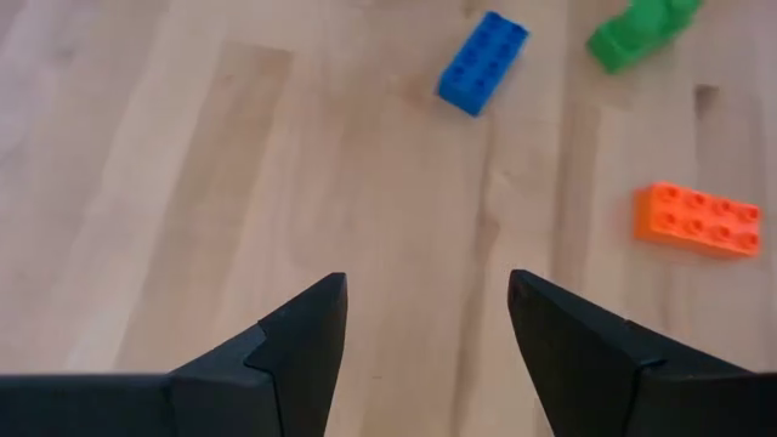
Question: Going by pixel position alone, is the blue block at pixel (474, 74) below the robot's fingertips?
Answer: no

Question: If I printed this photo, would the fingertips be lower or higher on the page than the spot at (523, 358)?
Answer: higher

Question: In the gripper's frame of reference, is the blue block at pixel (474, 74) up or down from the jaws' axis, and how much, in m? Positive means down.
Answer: -0.059

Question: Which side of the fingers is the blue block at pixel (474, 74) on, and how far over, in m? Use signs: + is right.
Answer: 0.041

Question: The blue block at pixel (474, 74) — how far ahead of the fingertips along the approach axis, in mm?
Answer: 165

